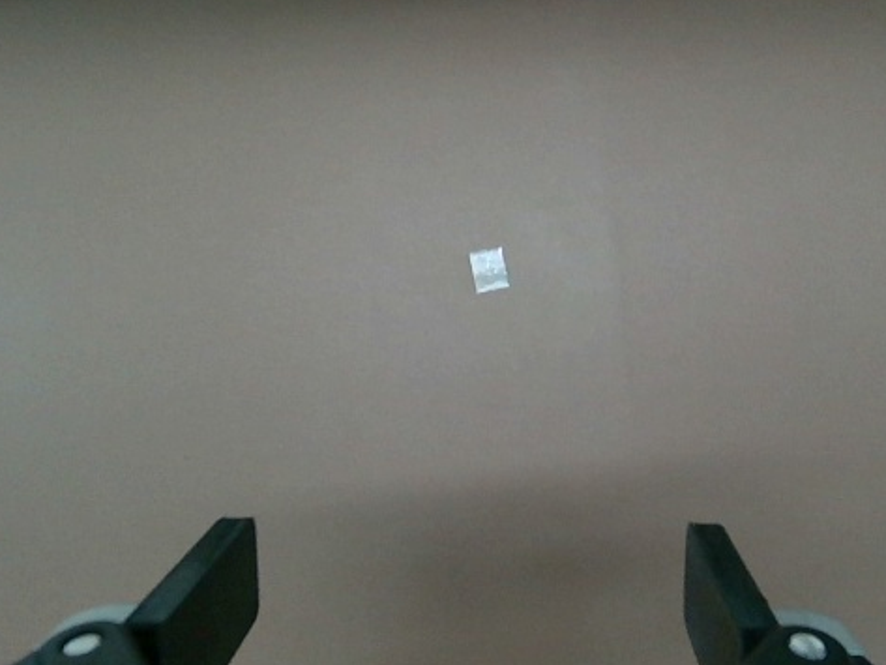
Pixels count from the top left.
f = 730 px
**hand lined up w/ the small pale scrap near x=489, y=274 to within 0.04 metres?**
yes

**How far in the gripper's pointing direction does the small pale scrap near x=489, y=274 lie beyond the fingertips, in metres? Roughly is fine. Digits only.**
0.36

